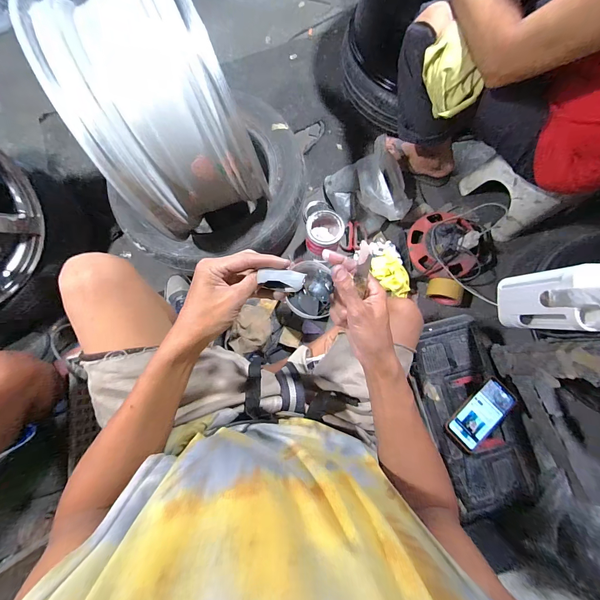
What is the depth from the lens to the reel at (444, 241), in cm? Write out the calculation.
Edges: (406, 236), (482, 236)
Physical size across the line of sight ~ 21.1 cm
Apparent size = 482 - 406 = 76 px
Focal length ~ 290 px
Distance = focal length * physical size / apparent size = 290 * 21.1 / 76 = 80.5 cm
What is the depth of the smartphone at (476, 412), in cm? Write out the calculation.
Edges: (506, 388), (455, 443)
Physical size across the line of sight ~ 16.1 cm
Apparent size = sqrt((506 - 455)**2 + (443 - 388)**2) = 75 px
Distance = focal length * physical size / apparent size = 290 * 16.1 / 75 = 62.3 cm
